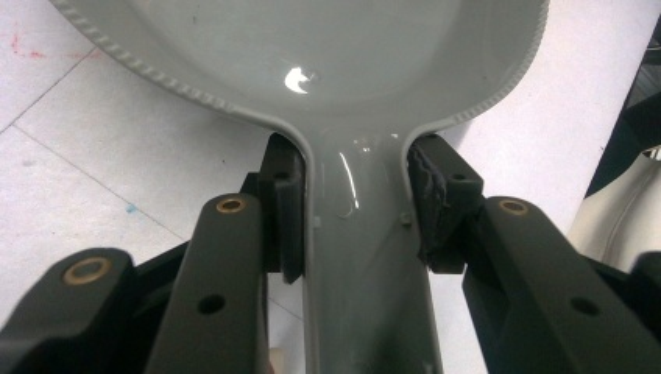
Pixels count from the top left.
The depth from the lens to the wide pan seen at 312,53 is 125mm.
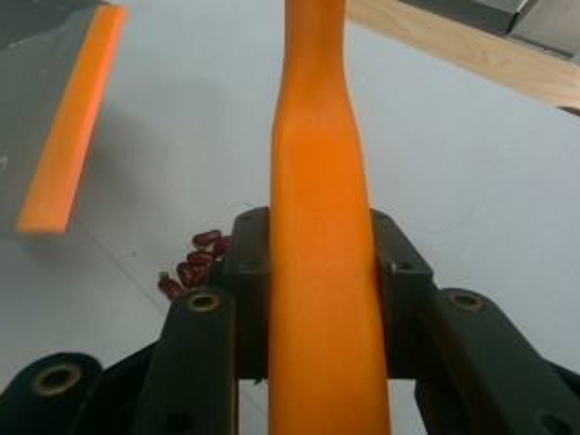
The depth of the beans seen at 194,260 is 225mm.
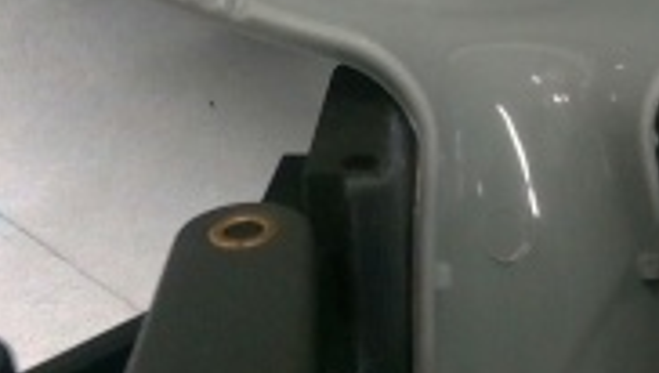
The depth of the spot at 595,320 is 82mm.
